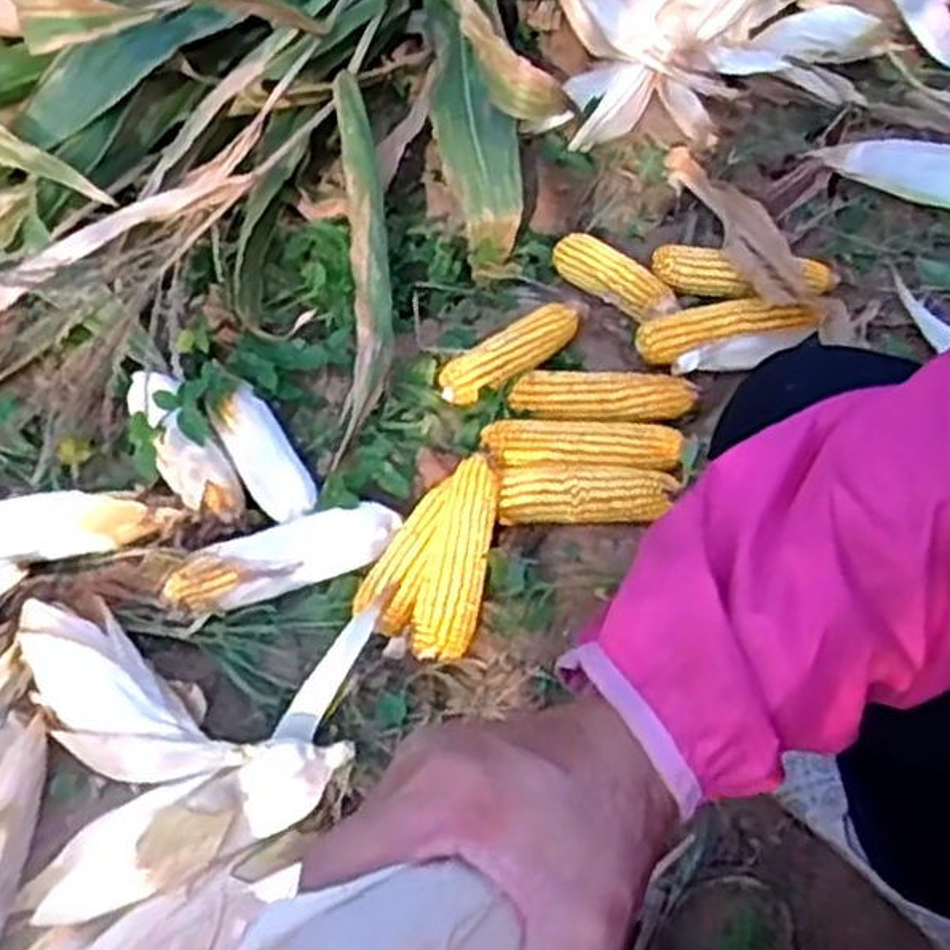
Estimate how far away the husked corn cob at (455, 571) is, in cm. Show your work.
Edges: (481, 454), (434, 661)
Actual span ≈ 17.7 cm
Span in the image = √((481 − 434)² + (661 − 454)²) = 212 px
Focal length ≈ 1040 px
Distance = focal length × actual span ÷ span in the image = 1040 × 17.7 ÷ 212 = 86.8 cm
